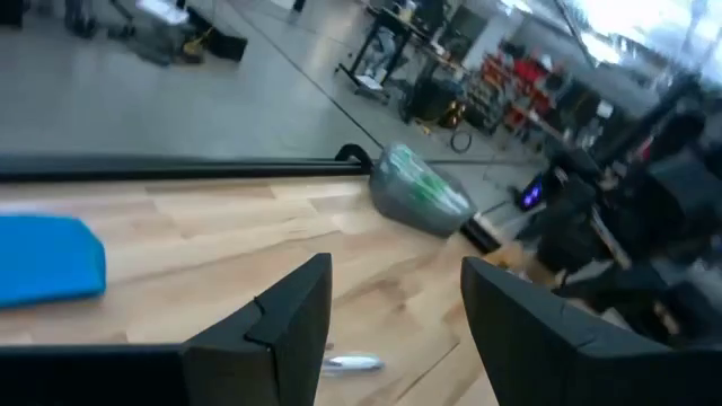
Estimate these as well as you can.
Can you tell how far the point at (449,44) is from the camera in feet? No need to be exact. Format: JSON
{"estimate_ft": 16}
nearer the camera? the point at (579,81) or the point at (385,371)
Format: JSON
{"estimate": "point at (385,371)"}
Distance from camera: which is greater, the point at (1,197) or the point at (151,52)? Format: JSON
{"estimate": "point at (151,52)"}
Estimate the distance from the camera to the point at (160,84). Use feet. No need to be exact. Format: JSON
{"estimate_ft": 8}
